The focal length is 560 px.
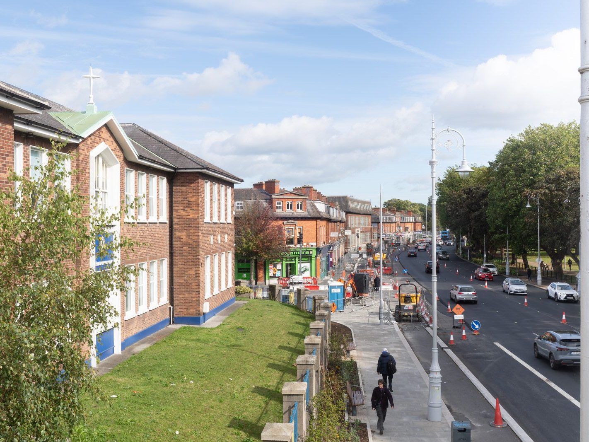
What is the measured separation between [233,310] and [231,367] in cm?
1188

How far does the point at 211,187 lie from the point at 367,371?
37.1ft

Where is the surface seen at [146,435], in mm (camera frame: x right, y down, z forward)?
(-2790, 4051, 10523)

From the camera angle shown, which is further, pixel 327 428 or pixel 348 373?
pixel 348 373

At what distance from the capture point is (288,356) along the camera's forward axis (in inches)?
782

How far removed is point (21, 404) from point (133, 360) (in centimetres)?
1173

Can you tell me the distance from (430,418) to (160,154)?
15156 millimetres

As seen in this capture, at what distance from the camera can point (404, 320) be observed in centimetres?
3412

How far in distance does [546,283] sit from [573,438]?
4502 cm

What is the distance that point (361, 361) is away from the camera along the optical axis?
886 inches

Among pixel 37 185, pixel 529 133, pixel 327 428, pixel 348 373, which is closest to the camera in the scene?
pixel 37 185

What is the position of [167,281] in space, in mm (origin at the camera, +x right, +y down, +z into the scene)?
(-5342, 2536, 23422)

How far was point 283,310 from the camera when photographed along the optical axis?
99.4 feet

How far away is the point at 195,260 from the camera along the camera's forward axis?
23.7 m

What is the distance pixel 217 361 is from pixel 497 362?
38.2 ft

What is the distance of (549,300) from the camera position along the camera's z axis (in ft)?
137

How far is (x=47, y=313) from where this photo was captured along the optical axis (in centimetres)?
553

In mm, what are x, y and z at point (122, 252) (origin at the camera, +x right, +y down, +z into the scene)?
(-5750, 1038, 18656)

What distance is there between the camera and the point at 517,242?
6109 cm

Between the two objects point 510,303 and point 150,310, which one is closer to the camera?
point 150,310

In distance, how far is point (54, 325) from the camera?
5.55m

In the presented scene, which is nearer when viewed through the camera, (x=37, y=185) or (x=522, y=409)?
(x=37, y=185)

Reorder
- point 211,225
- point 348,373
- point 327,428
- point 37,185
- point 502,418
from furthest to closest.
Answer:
point 211,225 → point 348,373 → point 502,418 → point 327,428 → point 37,185
